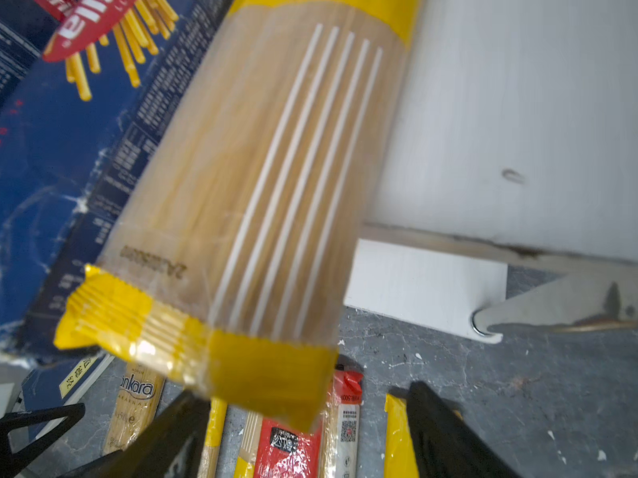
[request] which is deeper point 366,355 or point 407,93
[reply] point 366,355
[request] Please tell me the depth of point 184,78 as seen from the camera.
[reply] about 11.0 centimetres
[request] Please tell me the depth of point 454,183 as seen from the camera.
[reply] about 9.4 centimetres
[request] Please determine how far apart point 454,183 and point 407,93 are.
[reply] about 4.2 centimetres
